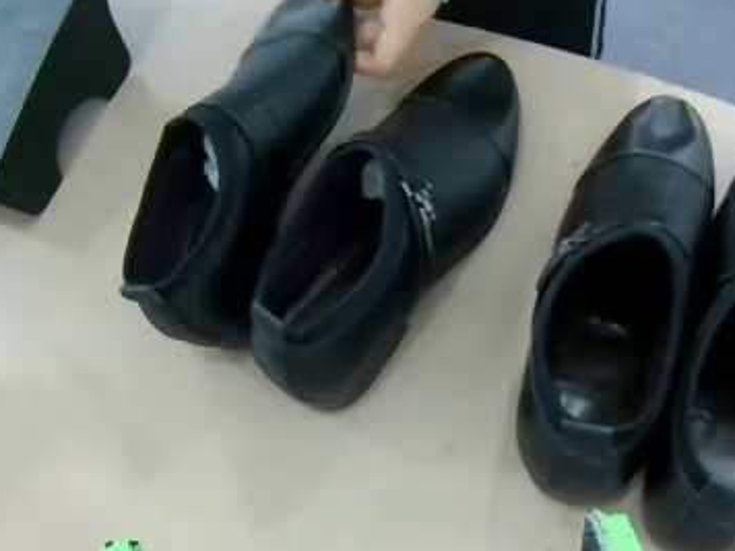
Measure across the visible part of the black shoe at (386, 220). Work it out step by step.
True size: about 9.6 cm
Edge pixels: (320, 169), (450, 269)
Size in pixels = sqrt((450 - 320)^2 + (269 - 169)^2) = 164 px
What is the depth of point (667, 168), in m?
0.405
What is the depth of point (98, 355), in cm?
50.4
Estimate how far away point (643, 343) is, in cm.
39.7
